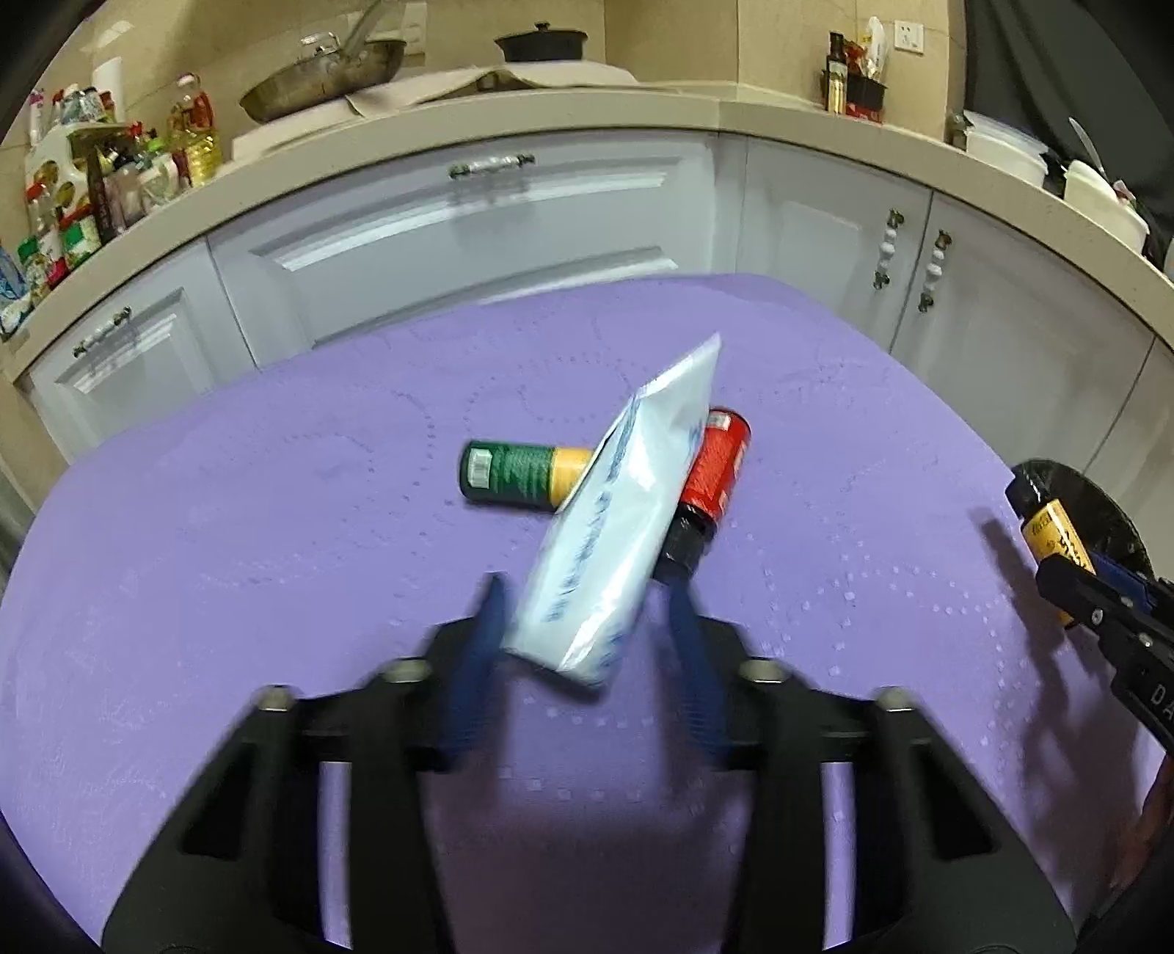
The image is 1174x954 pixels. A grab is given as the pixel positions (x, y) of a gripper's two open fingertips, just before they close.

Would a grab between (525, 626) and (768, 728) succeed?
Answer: No

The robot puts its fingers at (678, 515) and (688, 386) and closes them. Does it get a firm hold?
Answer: No

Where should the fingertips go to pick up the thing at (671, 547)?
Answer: [[566, 479], [733, 547]]

